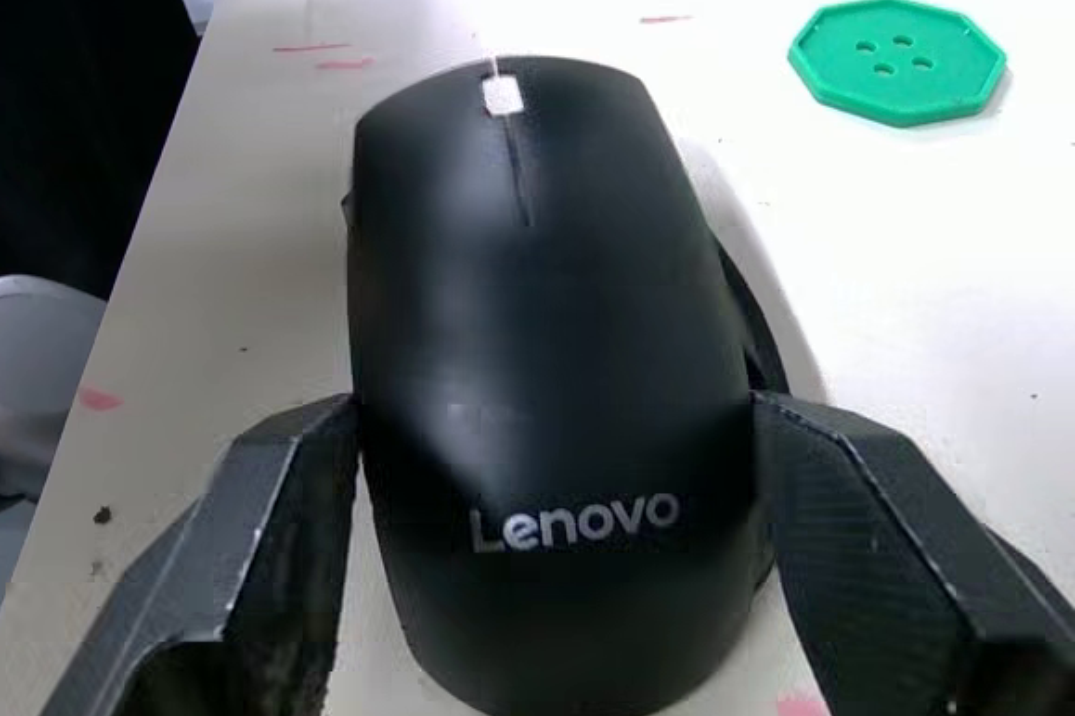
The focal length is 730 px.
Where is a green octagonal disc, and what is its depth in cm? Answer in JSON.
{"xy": [892, 60], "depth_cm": 17.3}
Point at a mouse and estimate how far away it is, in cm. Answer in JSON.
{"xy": [552, 373], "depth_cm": 9.9}
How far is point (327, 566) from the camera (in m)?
0.089
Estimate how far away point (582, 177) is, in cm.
11.9
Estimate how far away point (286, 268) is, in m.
0.153
